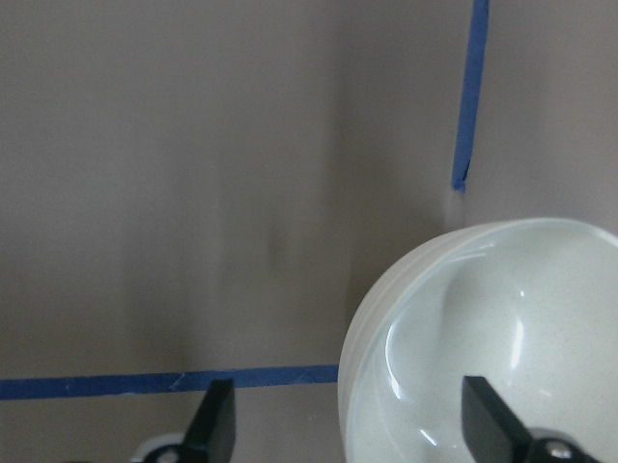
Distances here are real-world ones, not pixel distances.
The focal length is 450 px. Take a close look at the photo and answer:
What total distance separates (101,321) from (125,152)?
3.03 inches

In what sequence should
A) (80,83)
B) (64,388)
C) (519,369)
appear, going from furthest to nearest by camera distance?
(519,369) > (64,388) > (80,83)

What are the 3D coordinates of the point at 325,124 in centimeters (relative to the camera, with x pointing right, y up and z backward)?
(0.7, 5.1, -21.1)

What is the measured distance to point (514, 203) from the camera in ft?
0.792

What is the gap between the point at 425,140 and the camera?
0.223 metres

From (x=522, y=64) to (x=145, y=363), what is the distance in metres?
0.238

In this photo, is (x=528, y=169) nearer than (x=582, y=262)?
No

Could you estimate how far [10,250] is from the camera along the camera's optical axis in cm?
18.9

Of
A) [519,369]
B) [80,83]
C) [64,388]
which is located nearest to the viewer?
[80,83]

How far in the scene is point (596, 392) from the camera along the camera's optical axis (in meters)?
0.215

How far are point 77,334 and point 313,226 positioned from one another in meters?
0.118

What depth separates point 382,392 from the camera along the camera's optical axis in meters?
0.225

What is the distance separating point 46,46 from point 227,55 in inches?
2.82

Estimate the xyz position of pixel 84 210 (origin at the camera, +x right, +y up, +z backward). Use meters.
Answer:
(-0.098, 0.010, -0.193)

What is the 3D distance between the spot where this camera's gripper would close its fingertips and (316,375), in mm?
75

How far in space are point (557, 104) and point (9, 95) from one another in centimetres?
25.9

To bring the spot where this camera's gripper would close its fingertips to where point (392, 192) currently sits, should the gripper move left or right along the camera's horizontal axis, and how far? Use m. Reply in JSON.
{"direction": "right", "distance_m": 0.028}

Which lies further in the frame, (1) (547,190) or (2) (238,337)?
(1) (547,190)

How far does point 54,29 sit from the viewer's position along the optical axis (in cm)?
17.9

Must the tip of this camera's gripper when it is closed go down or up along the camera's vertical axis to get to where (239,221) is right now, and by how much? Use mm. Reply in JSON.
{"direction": "up", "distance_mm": 63}

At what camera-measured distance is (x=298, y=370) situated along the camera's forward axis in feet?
0.754

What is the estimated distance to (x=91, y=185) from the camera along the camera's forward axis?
0.631 feet

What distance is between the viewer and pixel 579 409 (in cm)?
21.9

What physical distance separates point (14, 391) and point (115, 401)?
0.142 ft

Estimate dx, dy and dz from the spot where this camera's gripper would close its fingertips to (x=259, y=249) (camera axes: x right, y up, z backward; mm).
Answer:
(-37, 50, -54)

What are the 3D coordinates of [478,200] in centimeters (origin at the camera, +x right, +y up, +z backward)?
(8.8, 1.8, -23.6)

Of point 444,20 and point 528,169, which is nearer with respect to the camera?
point 444,20
